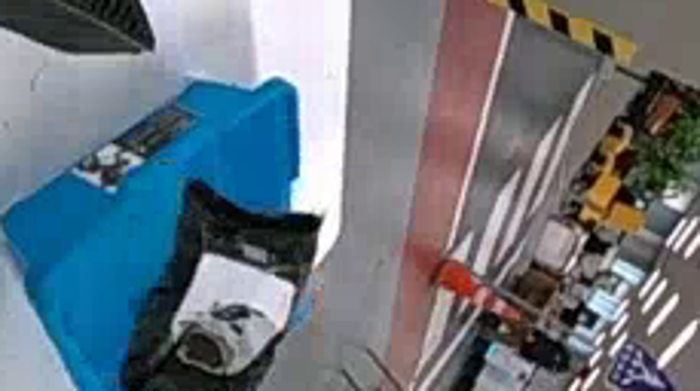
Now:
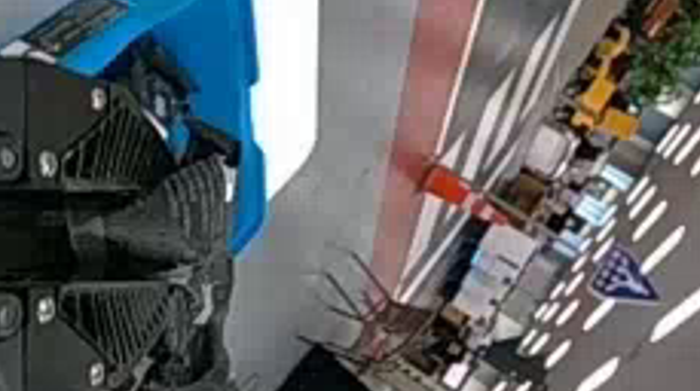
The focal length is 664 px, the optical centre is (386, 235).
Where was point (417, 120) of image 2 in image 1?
[429, 216]
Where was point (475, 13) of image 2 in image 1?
[481, 117]
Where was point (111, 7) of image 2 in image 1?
[185, 117]
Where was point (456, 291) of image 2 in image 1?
[471, 388]
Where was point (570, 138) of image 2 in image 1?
[578, 234]
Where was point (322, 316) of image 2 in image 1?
out of view
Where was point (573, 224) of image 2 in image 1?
[586, 319]
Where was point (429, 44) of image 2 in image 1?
[440, 145]
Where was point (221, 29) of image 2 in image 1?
[272, 133]
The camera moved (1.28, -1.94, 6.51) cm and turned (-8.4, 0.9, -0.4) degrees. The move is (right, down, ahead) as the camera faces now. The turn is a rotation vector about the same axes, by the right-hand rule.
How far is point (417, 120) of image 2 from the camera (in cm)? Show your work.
Same point in image 1: (429, 216)
Lens distortion: small
Corrected for the turn = (429, 216) rotated by (8.4, -0.9, 0.4) degrees = (420, 118)
Disparity in x = 420 - 417 = 3 px, too small to triangulate
Depth ~ 416.5 cm
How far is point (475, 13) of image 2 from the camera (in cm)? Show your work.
Same point in image 1: (481, 117)
Lens distortion: small
Corrected for the turn = (481, 117) rotated by (8.4, -0.9, 0.4) degrees = (475, 14)
Disparity in y = 14 - 13 = 1 px, too small to triangulate
Depth ~ 394.1 cm
